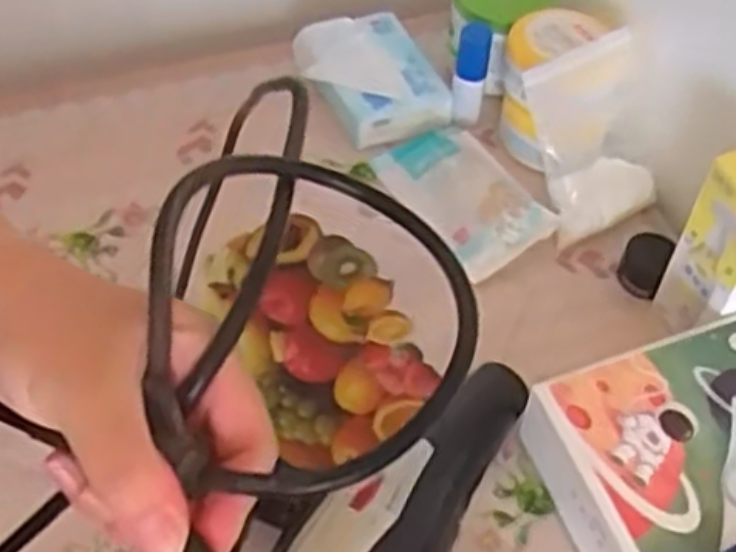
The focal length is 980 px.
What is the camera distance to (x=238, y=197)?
2.566 ft

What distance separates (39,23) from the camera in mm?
994

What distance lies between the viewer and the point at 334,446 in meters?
0.686

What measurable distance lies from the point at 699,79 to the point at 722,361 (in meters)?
0.237

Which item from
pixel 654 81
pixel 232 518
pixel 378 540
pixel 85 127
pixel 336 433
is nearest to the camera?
pixel 232 518

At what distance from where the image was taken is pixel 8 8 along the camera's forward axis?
39.06 inches

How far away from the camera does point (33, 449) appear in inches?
26.90

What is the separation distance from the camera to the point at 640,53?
2.517 feet

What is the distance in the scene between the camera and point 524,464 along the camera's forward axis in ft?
2.233

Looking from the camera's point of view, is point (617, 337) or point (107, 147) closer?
point (617, 337)

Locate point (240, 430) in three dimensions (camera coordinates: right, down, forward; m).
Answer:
(-0.043, 0.052, 0.347)

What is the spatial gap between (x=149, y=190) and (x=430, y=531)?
0.373m

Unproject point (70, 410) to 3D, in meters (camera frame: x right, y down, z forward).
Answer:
(-0.092, 0.041, 0.322)

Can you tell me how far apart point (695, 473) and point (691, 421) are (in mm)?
34

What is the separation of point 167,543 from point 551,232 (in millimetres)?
529

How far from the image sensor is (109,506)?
0.320 meters

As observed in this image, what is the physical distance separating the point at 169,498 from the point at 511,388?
0.384 meters

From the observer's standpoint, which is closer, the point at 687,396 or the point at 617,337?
the point at 687,396

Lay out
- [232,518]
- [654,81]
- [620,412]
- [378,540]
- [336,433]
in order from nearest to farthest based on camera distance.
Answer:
1. [232,518]
2. [378,540]
3. [620,412]
4. [336,433]
5. [654,81]

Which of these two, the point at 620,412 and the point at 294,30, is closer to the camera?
the point at 620,412

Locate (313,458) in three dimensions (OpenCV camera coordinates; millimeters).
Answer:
(-35, 122, 680)

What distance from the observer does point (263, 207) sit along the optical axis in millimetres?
781

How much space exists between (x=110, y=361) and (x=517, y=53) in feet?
1.787
